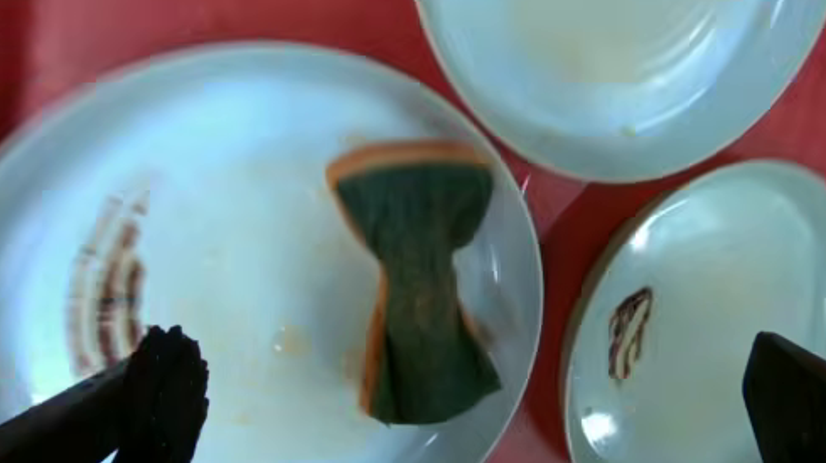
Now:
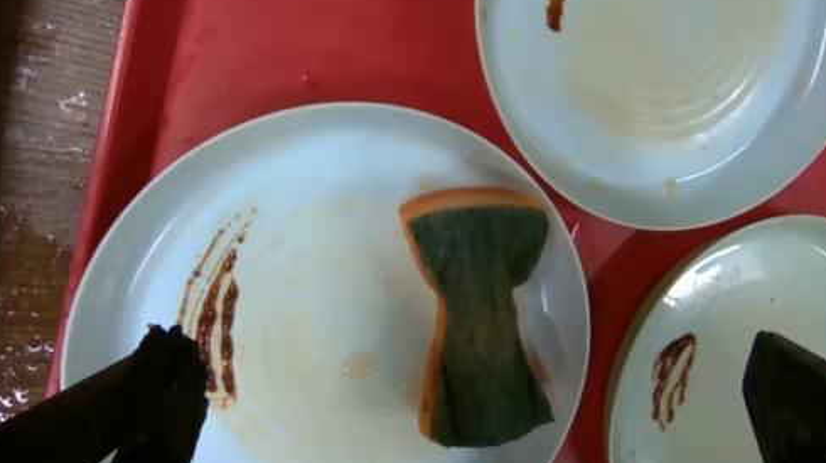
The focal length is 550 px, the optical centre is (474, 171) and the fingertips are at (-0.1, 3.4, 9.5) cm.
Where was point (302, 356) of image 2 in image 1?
[225, 336]
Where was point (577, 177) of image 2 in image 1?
[527, 127]
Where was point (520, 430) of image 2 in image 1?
[466, 403]
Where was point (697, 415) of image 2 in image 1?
[654, 370]
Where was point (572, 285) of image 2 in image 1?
[521, 243]
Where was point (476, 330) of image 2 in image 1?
[415, 300]
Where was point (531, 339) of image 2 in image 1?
[475, 302]
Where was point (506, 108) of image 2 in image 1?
[446, 51]
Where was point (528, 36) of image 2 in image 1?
out of view
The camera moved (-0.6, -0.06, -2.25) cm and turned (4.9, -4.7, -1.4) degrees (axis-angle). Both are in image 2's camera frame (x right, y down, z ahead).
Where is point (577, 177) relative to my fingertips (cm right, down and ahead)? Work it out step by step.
Match in image 1: (527, 127)
Lens distortion: small
With the camera's turn undone = (527, 127) rotated by (-4.9, 4.7, 1.4) degrees = (573, 176)
Shift in x = 573 - 577 = -4 px, too small to triangulate
Depth by eye ≈ 22.6 cm
Right of the camera = (x - centre x) × depth / focal length = (577 - 474) × 22.6 / 550 = 4.2 cm
Down from the camera = (y - centre y) × depth / focal length = (177 - 171) × 22.6 / 550 = 0.2 cm
Offset = (right, down, depth) - fingertips = (4.2, 0.2, 22.6) - (-0.1, 3.4, 9.5) = (4.3, -3.2, 13.1) cm
Between the fingers? no
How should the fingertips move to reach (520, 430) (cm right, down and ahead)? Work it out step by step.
Match in image 1: (466, 403)
Lens distortion: small
With the camera's turn undone = (466, 403) rotated by (-4.9, 4.7, 1.4) degrees = (505, 461)
Shift in y = 461 - 430 = 31 px
Pixels from centre = 461 - 171 = 290 px
Depth = (focal length × move down - pixels from centre × move ahead) / shift = (550 × (-0.06) - 290 × (-2.25)) / 31 = (-33 - (-652.5)) / 31 = 619.5 / 31 = 20.0 cm
Right of the camera = (x - centre x) × depth / focal length = (520 - 474) × 20.0 / 550 = 1.7 cm
Down from the camera = (y - centre y) × depth / focal length = (430 - 171) × 20.0 / 550 = 9.4 cm
Offset = (right, down, depth) - fingertips = (1.7, 9.4, 20.0) - (-0.1, 3.4, 9.5) = (1.8, 6.0, 10.5) cm
Between the fingers? no
